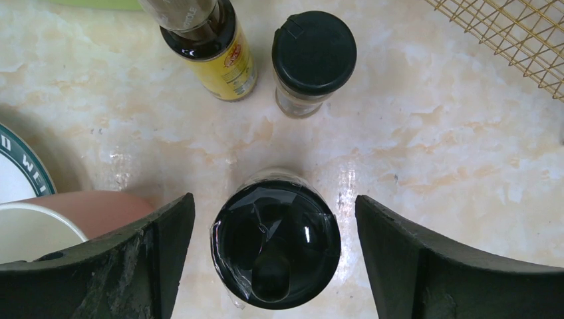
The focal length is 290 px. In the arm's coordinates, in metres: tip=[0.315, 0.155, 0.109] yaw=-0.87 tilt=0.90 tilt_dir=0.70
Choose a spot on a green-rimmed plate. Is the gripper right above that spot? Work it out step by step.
Green-rimmed plate: pixel (26, 182)
Going straight down, the gripper lands at: (274, 201)
Gap right in the picture ~ -0.204 m
Gap up in the picture ~ 0.006 m
Picture right, in the arm's axes = (cos(yaw), sin(yaw)) = (cos(-0.87), sin(-0.87)) = (0.645, -0.764)
Picture up, in the arm's axes = (-sin(yaw), cos(yaw)) = (0.764, 0.645)
Move = gap right * picture right + gap up * picture up = -0.204 * (0.645, -0.764) + 0.006 * (0.764, 0.645) = (-0.127, 0.160) m
Goal = tip + move = (0.315, 0.155) + (-0.127, 0.160) = (0.188, 0.315) m
Length of the move = sqrt((-0.127)**2 + 0.160**2) = 0.204 m
Lined up (within 0.02 m)? 0.204 >= 0.02, so no
